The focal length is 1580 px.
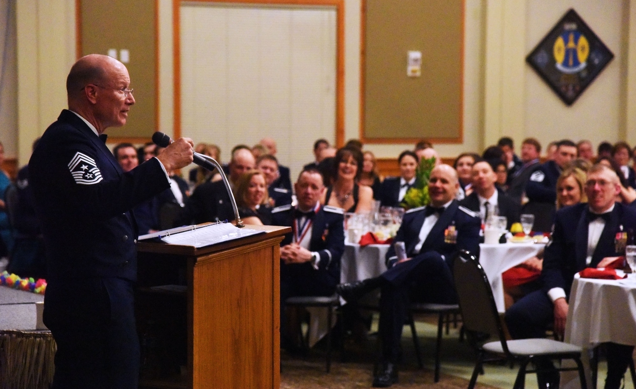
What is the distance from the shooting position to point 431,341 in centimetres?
1203

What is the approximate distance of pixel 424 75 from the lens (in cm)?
2167

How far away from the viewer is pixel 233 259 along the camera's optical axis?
16.8ft

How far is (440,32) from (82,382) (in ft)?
57.2

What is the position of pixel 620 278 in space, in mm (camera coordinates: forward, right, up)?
(7773, 1488, -415)

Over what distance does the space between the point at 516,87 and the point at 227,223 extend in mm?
16791

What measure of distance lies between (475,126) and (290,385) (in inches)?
510

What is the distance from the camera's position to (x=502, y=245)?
10.5m

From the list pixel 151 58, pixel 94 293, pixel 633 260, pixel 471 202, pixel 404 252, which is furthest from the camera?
pixel 151 58

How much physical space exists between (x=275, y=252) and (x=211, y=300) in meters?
0.77

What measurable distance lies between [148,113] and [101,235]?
1594 centimetres

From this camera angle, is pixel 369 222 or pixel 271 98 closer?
pixel 369 222

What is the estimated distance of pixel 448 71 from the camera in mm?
21750

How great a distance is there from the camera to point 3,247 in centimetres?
1553

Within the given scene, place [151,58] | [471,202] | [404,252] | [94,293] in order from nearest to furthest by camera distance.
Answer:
[94,293], [404,252], [471,202], [151,58]

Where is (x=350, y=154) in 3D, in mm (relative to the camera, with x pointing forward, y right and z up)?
(13328, 275, 337)

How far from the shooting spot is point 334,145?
21.6 m

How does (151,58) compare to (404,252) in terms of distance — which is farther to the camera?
(151,58)

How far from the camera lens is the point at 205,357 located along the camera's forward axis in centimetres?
487

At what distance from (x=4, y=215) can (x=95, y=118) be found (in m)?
11.5

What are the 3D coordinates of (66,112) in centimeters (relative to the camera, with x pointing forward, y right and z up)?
(471, -75, 24)

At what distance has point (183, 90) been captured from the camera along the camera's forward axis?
818 inches

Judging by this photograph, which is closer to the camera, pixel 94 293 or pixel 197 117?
pixel 94 293
